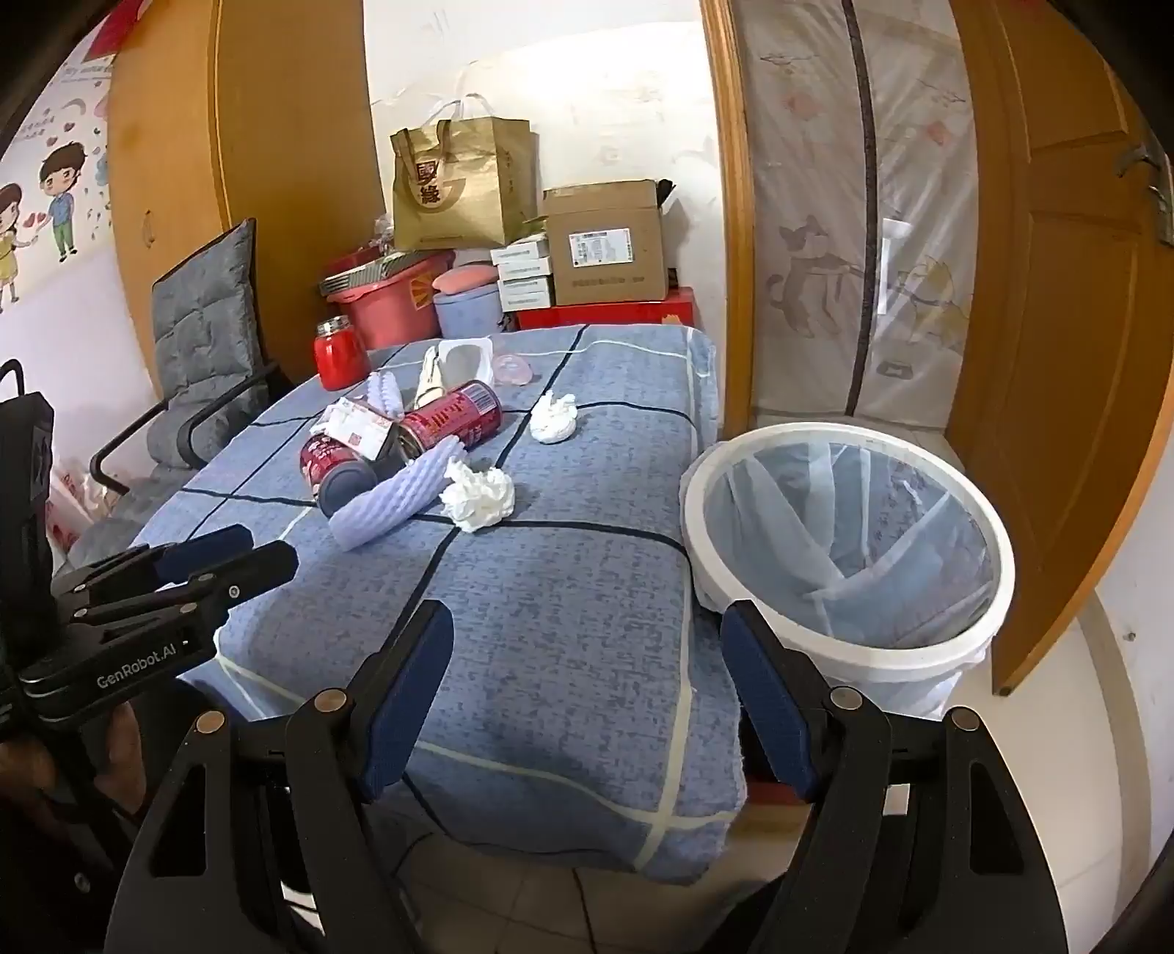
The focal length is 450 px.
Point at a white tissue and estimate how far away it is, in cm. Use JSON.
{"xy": [475, 501], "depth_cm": 27.3}
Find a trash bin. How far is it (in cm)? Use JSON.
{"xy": [878, 564], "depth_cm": 35.1}
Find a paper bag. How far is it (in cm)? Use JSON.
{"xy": [462, 190], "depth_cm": 77.5}
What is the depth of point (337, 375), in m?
0.582
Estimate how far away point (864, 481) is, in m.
0.346
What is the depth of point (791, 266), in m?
1.114
